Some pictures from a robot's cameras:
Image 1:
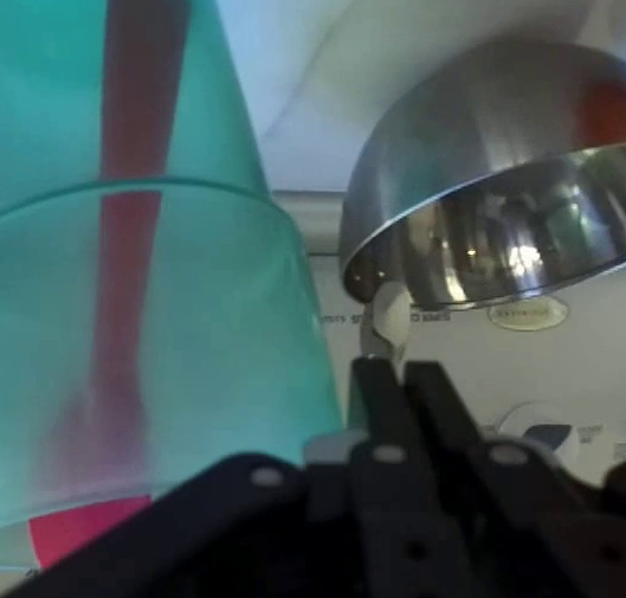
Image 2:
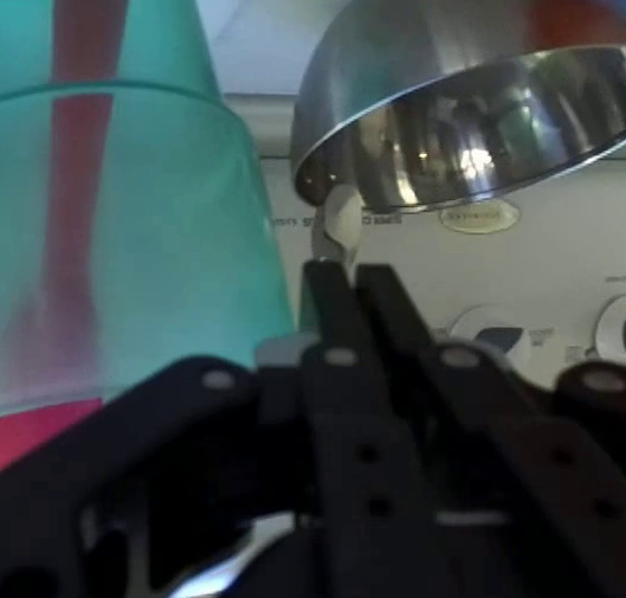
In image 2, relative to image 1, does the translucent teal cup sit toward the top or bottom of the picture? top
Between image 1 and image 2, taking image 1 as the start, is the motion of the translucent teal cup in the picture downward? no
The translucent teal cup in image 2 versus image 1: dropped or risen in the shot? risen
